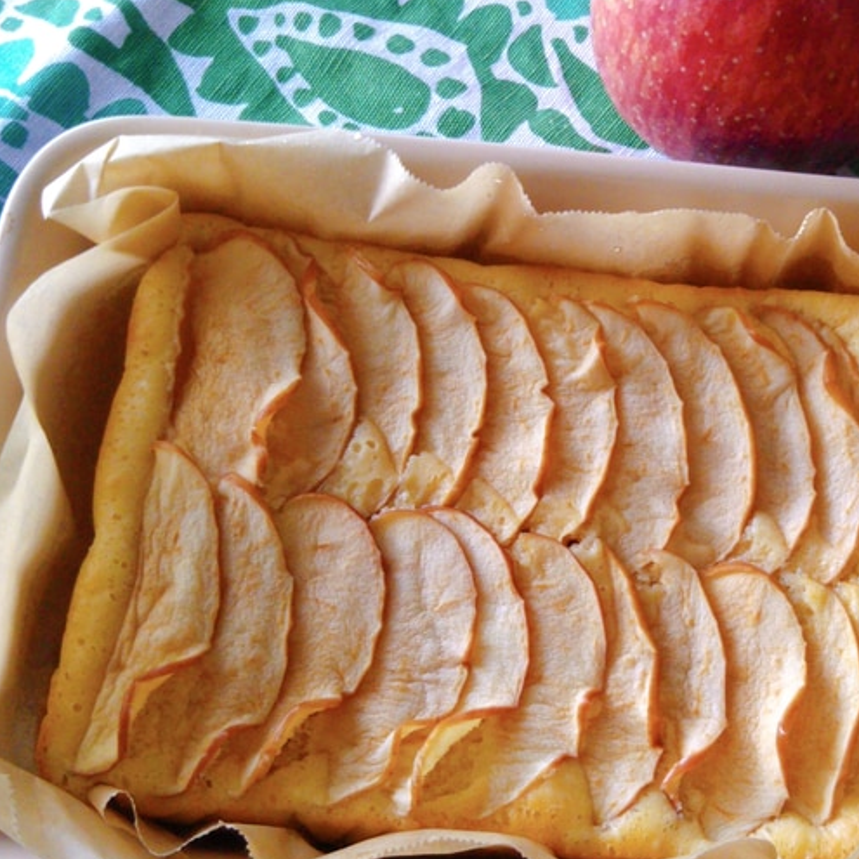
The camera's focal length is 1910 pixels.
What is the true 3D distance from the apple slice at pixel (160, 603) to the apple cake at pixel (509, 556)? 2.9 inches
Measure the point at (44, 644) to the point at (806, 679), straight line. 6.4 inches
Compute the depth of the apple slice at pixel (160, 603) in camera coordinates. 15.7 inches
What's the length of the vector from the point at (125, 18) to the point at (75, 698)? 7.5 inches
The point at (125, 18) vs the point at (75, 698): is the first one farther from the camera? Yes
